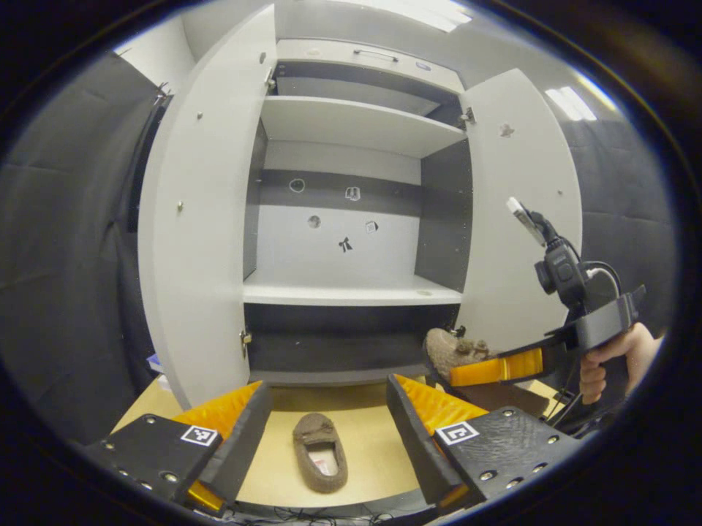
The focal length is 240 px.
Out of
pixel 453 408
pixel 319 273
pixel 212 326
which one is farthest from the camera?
pixel 319 273

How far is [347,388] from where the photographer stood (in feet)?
1.826

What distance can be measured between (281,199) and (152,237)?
0.515 meters

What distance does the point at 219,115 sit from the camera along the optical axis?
0.168 metres

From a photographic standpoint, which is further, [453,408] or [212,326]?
[212,326]

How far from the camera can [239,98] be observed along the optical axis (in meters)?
0.209

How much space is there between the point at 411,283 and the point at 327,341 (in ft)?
0.945

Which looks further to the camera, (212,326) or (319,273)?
(319,273)

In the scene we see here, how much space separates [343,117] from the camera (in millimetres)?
444

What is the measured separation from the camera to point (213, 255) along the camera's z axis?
229 mm

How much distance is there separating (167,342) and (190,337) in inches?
1.71

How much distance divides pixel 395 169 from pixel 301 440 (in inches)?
32.78

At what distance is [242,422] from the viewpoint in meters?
0.084

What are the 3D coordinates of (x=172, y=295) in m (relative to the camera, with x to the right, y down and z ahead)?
(-0.136, 0.029, 0.140)

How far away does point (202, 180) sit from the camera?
0.174m

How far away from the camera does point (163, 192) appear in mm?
113

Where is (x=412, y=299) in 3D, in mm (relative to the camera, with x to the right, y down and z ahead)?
(120, 79, 441)

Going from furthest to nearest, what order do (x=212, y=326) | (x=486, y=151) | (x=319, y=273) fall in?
(x=319, y=273) > (x=486, y=151) > (x=212, y=326)

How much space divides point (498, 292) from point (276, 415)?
22.17 inches

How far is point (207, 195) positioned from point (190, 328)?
0.150 m

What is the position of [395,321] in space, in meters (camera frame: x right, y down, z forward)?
(0.151, 0.221, 0.749)

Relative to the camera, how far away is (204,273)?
206mm

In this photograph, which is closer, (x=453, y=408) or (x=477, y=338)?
(x=453, y=408)
